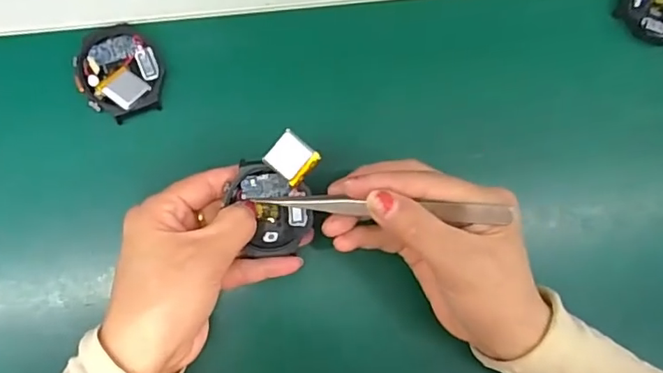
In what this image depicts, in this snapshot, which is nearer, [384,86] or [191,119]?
[191,119]

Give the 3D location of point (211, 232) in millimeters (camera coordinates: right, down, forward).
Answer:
(-58, 22, 254)

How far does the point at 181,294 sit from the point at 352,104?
6.92 inches

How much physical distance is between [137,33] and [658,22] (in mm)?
330

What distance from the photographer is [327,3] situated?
350 mm

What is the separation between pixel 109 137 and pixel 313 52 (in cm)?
13.8

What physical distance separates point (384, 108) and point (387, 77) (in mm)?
20

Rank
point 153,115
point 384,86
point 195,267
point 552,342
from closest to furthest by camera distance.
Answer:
point 195,267 → point 552,342 → point 153,115 → point 384,86

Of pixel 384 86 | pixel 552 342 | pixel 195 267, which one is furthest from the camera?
pixel 384 86

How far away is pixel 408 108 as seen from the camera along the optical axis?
36.3 cm

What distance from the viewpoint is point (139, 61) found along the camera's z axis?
0.314m

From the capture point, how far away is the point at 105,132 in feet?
1.020

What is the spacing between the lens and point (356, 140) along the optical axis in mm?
358

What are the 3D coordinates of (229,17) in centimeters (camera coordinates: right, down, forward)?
(-6.5, -10.5, 34.0)

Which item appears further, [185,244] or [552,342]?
[552,342]

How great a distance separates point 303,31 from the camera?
350 millimetres

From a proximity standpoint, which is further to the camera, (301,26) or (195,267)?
(301,26)

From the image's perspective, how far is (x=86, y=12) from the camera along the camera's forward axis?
0.316 m

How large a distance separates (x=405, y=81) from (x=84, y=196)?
0.702 ft

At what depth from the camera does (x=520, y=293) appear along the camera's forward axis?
0.276 m

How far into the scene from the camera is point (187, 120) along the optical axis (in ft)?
1.075

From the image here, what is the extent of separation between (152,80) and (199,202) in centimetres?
8.4

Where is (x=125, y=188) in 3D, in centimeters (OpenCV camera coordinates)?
(-12.4, 0.1, 31.4)
